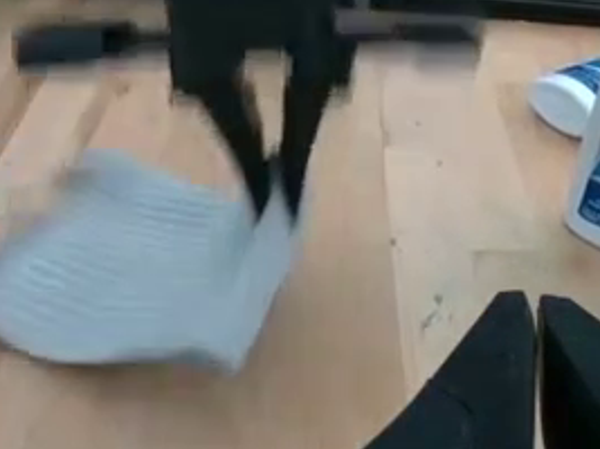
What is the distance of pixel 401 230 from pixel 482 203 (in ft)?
0.201

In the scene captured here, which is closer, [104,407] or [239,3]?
[239,3]

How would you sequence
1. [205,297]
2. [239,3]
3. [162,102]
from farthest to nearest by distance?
[162,102] > [205,297] > [239,3]

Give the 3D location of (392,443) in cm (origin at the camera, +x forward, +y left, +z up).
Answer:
(6.3, -0.8, -1.9)

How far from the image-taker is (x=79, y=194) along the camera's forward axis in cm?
46.7

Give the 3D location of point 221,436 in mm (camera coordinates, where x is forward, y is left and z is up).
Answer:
(345, 33, -95)

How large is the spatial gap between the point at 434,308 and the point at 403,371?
46 mm

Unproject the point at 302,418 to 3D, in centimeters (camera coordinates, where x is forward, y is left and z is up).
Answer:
(35.0, -0.3, -9.1)

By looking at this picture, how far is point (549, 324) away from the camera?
0.286 ft

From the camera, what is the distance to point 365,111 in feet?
1.774

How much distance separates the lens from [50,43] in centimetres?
30.5

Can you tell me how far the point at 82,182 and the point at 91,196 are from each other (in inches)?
0.59

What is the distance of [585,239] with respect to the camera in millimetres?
434

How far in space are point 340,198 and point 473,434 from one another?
406mm

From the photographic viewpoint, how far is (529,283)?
41.0 cm

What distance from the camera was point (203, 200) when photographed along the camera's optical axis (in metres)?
0.459

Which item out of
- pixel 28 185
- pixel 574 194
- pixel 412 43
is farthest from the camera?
pixel 28 185

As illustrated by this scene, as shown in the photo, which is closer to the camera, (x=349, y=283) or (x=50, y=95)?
(x=349, y=283)

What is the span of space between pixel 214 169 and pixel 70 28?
188mm

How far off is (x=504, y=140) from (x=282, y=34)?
303mm

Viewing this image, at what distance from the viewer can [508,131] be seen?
525mm

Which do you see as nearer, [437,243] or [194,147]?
[437,243]

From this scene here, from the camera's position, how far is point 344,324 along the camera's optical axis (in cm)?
39.0
